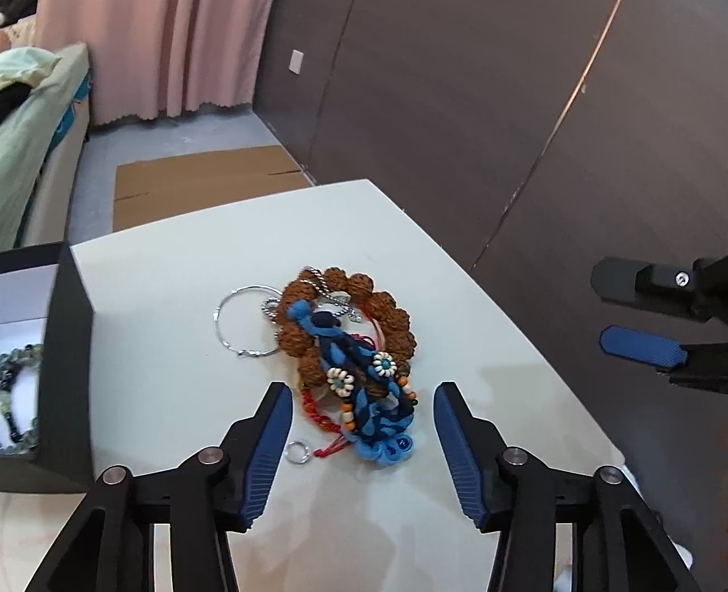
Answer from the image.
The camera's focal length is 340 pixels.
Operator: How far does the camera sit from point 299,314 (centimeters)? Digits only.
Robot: 16.3
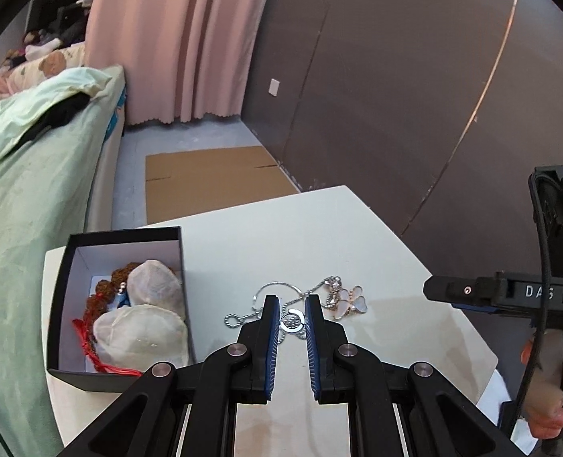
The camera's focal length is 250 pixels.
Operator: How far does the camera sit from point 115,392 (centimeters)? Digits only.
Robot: 12.1
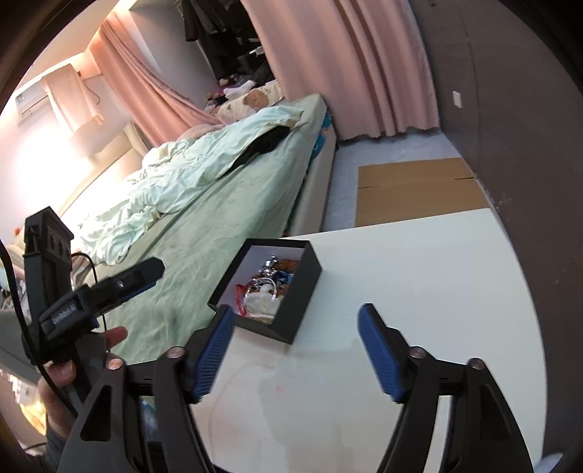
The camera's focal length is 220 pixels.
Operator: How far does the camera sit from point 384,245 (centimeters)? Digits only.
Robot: 29.0
